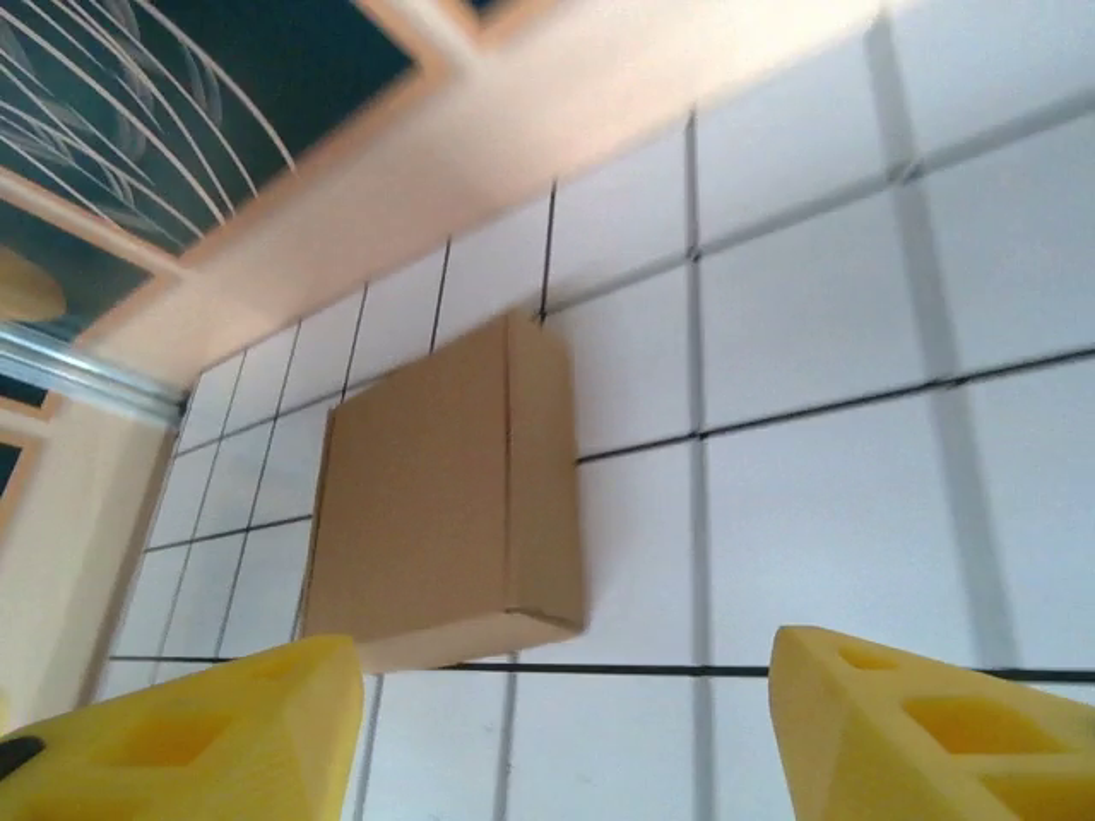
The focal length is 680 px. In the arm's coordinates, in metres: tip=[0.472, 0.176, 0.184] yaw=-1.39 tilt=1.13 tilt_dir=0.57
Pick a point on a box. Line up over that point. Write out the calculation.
Box: at (447, 563)
Spot straight below the gripper: (914, 741)
Offset right in the picture ≈ -0.163 m
Offset up in the picture ≈ 0.080 m
Picture right, in the arm's axes = (cos(yaw), sin(yaw)) = (cos(-1.39), sin(-1.39)) = (0.180, -0.984)
Picture up, in the arm's axes = (-sin(yaw), cos(yaw)) = (0.984, 0.180)
Move = offset right × picture right + offset up × picture up = -0.163 × (0.180, -0.984) + 0.080 × (0.984, 0.180) = (0.049, 0.175) m
Goal = tip + move = (0.472, 0.176) + (0.049, 0.175) = (0.521, 0.351) m
Distance to move = √(0.049² + 0.175²) = 0.182 m
Lined up already (within 0.02 m)? 0.182 ≥ 0.02, so no
